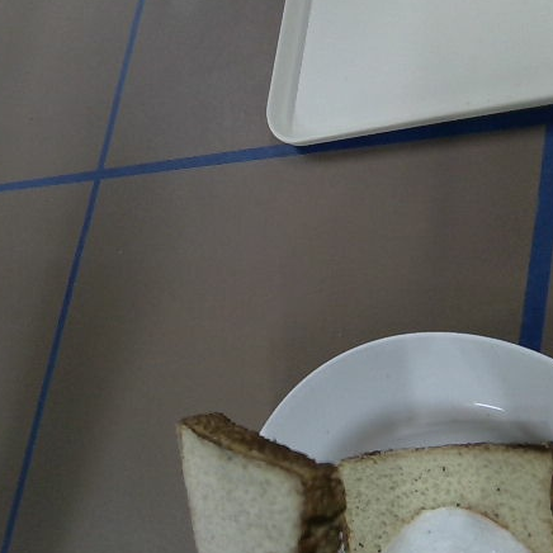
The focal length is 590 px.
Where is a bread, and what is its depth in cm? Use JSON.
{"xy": [266, 507], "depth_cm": 15.4}
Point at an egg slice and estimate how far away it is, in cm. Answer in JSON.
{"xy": [450, 549], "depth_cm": 24.9}
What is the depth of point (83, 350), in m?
0.510
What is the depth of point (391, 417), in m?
0.295
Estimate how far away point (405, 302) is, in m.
0.328
